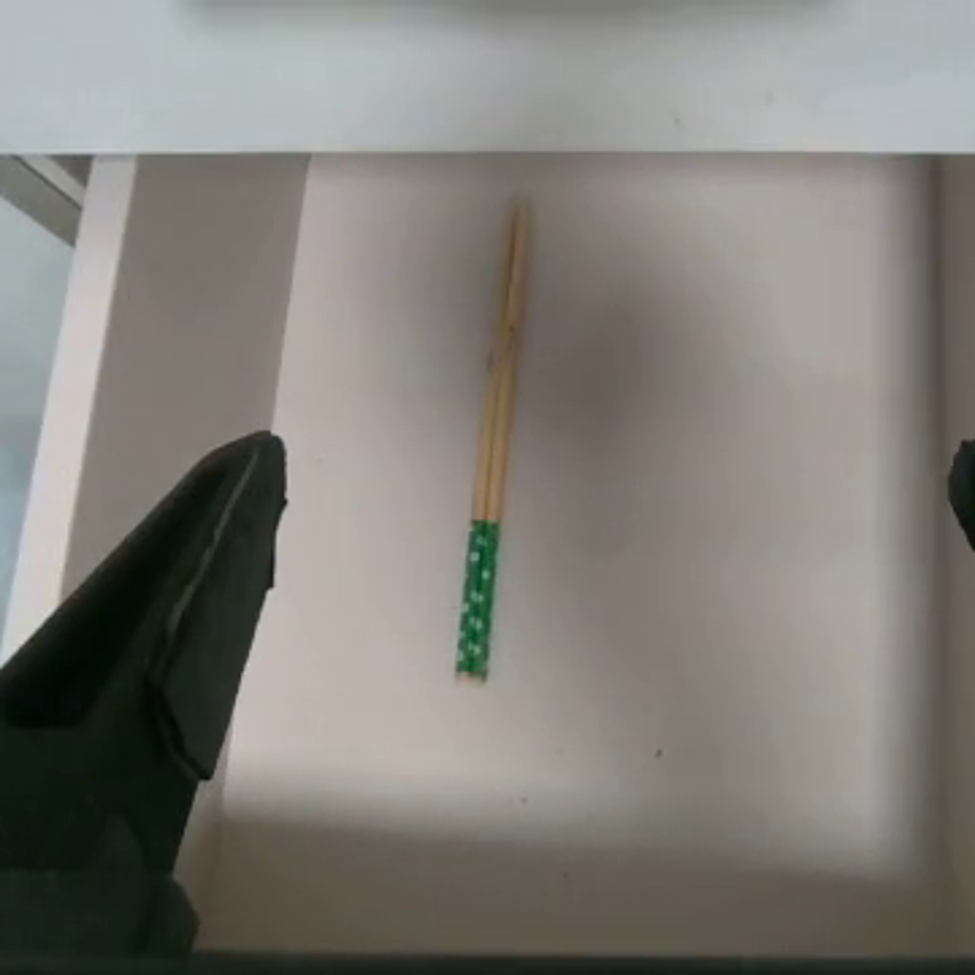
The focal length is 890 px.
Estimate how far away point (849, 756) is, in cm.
37.2
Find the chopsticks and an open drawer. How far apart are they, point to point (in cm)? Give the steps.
Chopsticks: at (494, 448), depth: about 40.9 cm
Open drawer: at (781, 678), depth: about 38.1 cm
Difference in the image plane: about 16.0 cm
Depth difference = 40.9 - 38.1 = 2.8 cm
Distance = sqrt(difference in the image plane^2 + depth difference^2) = sqrt(16.0^2 + 2.8^2) = 16.2 cm
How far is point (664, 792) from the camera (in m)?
0.381
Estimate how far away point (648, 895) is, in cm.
37.5
